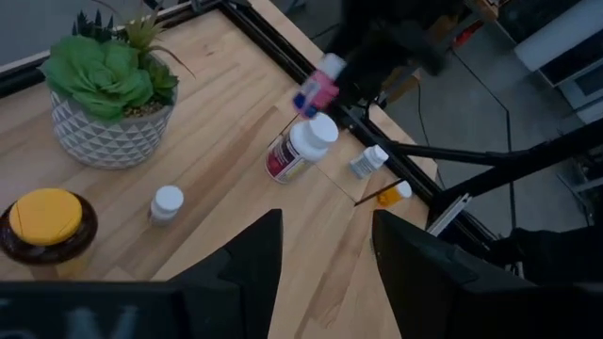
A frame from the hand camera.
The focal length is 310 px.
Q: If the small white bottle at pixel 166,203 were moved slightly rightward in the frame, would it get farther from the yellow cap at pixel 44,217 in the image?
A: yes
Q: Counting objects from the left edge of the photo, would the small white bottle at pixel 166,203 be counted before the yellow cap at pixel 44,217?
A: no
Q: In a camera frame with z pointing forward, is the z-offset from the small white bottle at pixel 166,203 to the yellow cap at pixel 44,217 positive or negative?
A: negative
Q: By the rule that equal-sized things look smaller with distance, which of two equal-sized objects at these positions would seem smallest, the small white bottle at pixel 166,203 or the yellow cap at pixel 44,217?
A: the small white bottle
